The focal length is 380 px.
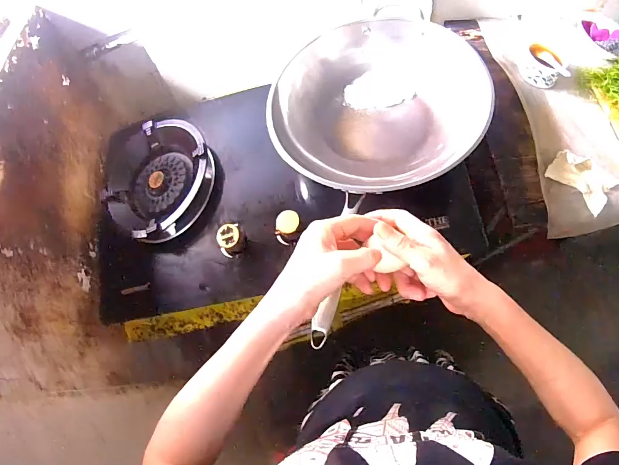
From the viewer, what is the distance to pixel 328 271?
31.9 centimetres

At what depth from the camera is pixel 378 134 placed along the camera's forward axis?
62.1 centimetres

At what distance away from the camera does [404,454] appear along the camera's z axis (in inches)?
8.52

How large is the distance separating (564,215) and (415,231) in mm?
372

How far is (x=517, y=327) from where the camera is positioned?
31.2cm

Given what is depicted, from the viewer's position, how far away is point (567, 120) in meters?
0.587

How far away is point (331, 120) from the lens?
25.64 inches

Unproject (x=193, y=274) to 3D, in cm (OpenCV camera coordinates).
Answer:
(-21.5, 7.2, 66.3)

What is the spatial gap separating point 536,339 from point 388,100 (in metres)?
0.488

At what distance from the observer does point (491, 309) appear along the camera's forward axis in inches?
12.49

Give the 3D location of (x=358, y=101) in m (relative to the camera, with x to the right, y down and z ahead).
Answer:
(0.081, -0.237, 0.654)

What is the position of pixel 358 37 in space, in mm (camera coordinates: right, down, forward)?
(64, -316, 551)

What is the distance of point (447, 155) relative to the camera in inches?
19.63

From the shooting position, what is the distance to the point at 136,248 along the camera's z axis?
0.664 metres
